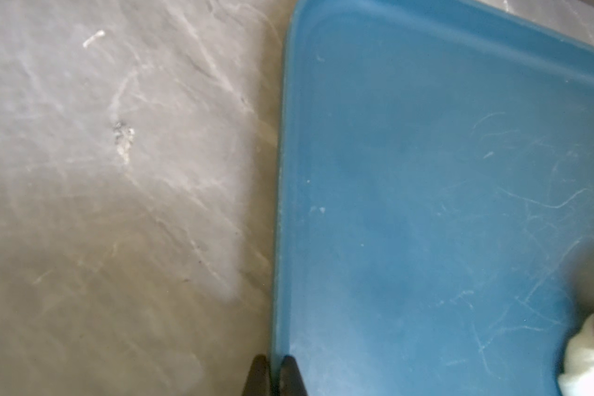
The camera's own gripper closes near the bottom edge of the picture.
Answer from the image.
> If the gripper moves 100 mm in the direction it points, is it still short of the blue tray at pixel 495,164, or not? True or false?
false
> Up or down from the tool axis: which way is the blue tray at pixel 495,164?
up
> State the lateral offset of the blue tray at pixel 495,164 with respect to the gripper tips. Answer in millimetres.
right 98 mm
